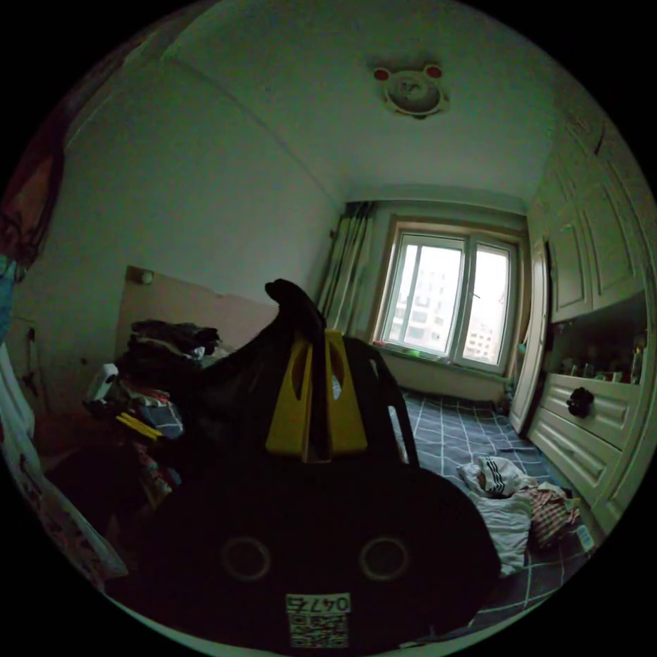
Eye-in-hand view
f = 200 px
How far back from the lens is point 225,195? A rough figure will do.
164 cm
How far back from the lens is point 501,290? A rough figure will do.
229 cm
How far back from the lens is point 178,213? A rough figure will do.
133 cm
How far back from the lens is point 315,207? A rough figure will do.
274 cm
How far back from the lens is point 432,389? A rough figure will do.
243 cm
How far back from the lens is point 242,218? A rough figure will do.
190 cm
